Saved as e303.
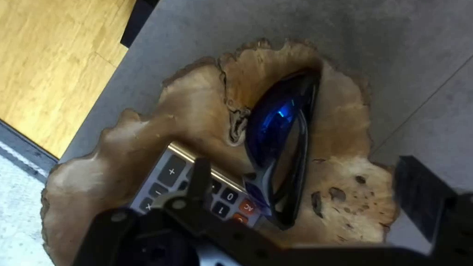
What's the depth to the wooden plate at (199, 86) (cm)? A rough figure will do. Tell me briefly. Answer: 25 cm.
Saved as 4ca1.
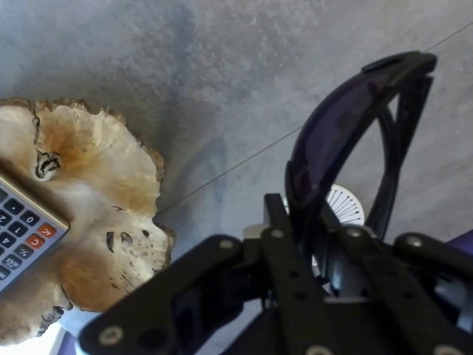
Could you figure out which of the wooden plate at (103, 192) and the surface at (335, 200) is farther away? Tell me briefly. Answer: I think the surface at (335, 200).
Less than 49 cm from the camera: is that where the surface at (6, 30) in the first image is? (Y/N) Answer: N
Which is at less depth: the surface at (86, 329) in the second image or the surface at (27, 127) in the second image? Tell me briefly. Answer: The surface at (86, 329) in the second image is closest.
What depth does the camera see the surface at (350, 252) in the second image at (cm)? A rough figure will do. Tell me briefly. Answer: Maybe 12 cm.
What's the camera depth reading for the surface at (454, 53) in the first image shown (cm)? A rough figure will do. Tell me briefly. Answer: That's 27 cm.
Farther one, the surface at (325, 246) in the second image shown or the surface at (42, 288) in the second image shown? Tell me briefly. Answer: The surface at (42, 288) in the second image shown sits farther back.
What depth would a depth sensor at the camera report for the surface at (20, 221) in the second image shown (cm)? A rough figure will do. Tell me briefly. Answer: Close to 33 cm.
